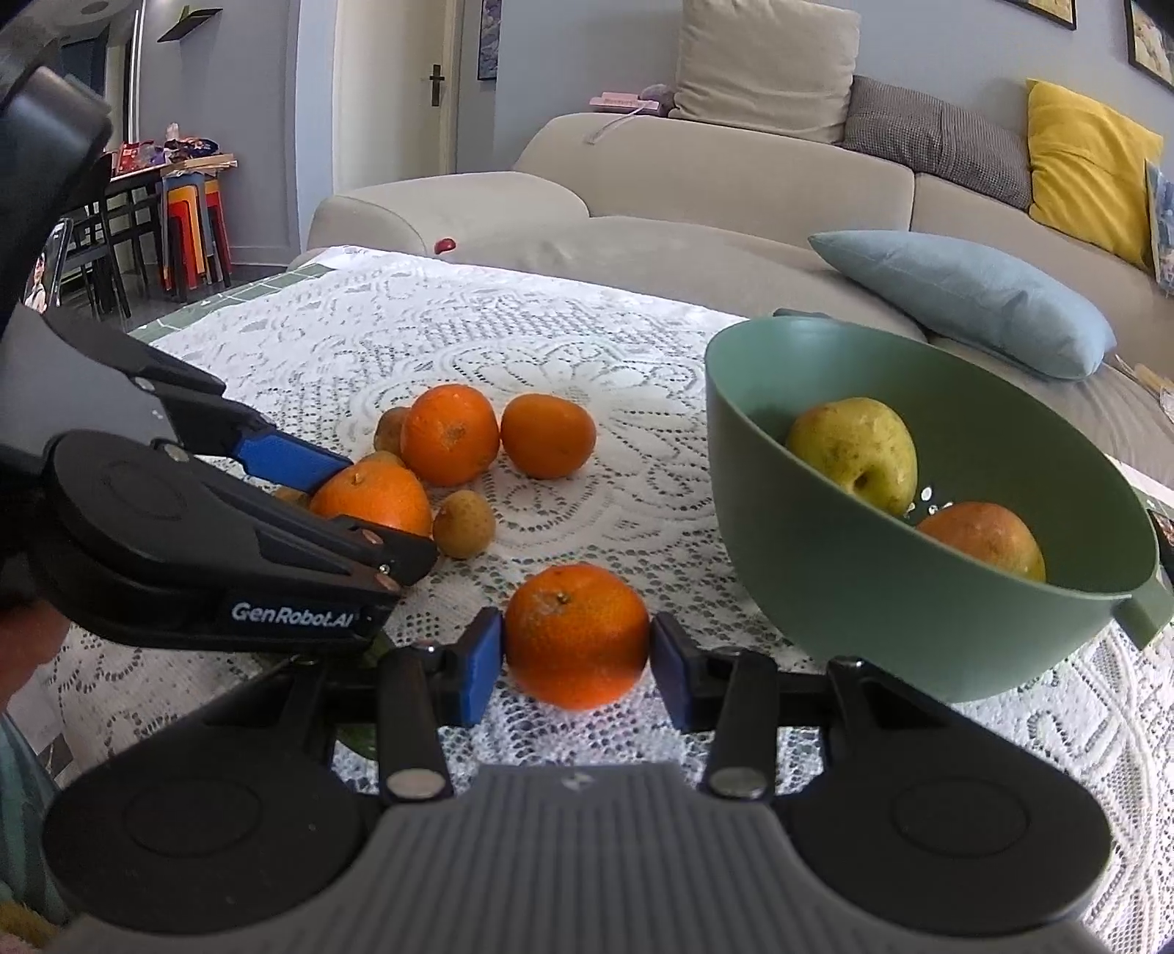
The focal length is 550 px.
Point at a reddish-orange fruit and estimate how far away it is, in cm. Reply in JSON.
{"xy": [577, 624], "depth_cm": 12.9}
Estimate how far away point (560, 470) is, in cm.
24.9
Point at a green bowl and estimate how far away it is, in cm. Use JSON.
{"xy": [841, 574], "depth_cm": 12.7}
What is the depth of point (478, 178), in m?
1.034
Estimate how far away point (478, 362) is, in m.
0.370
